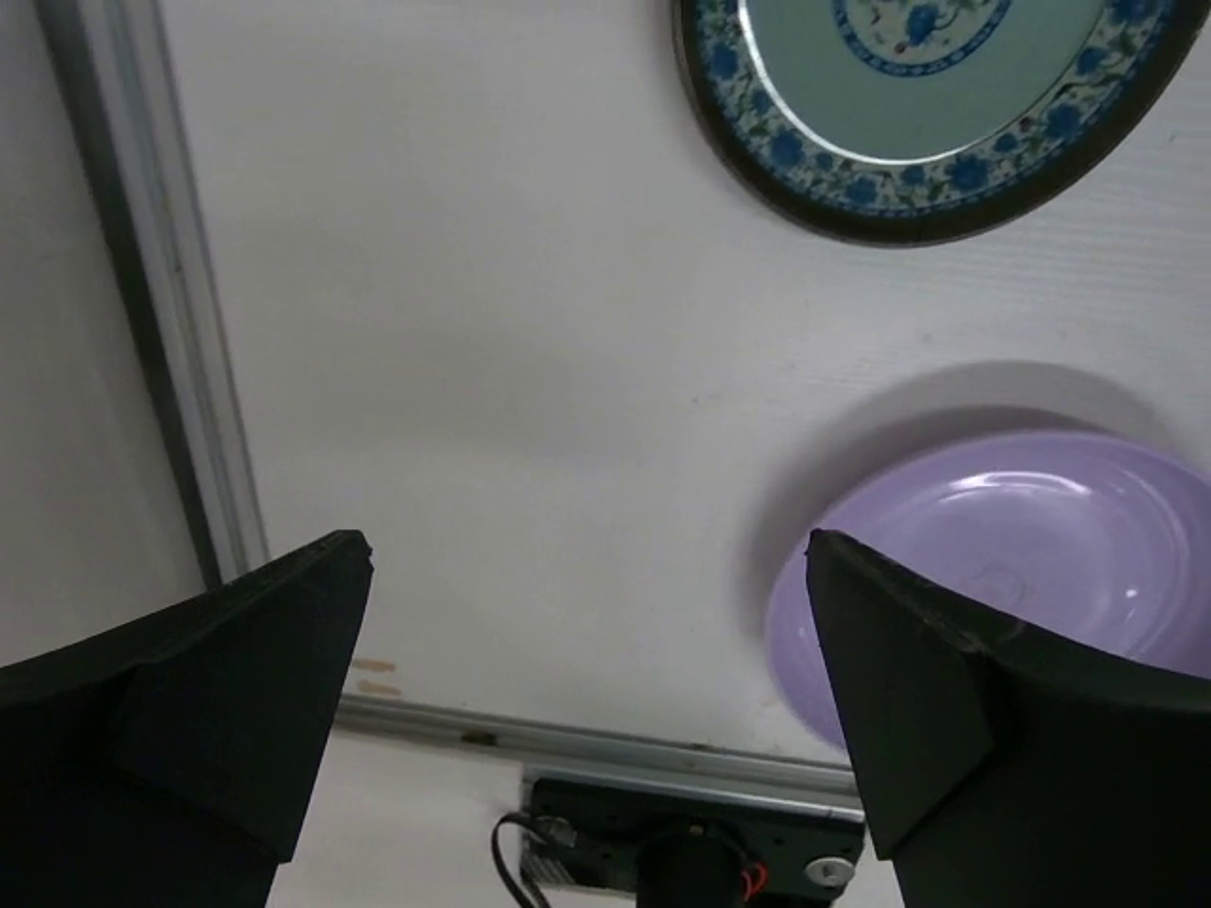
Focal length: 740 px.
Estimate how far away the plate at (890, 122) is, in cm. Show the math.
Real size ≈ 13.0 cm
Opposite edges: (702, 122), (1136, 122)
Apparent size = 1136 - 702 = 434 px
Distance from the camera = focal length × real size / apparent size = 740 × 13.0 / 434 = 22.2 cm
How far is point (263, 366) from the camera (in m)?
0.315
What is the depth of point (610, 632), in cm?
37.3
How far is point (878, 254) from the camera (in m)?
0.264
